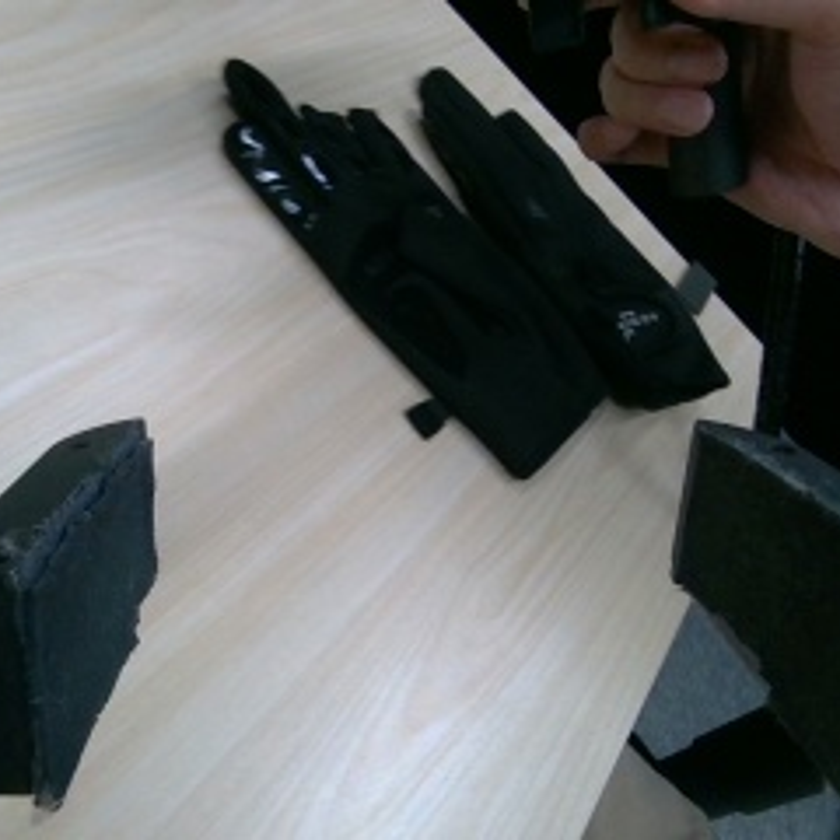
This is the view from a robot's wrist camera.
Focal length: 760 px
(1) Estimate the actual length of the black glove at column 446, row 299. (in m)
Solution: The physical length of the black glove at column 446, row 299 comes to roughly 0.213 m.
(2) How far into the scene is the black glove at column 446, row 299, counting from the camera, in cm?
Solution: The black glove at column 446, row 299 appears at a camera distance of 32.6 cm.
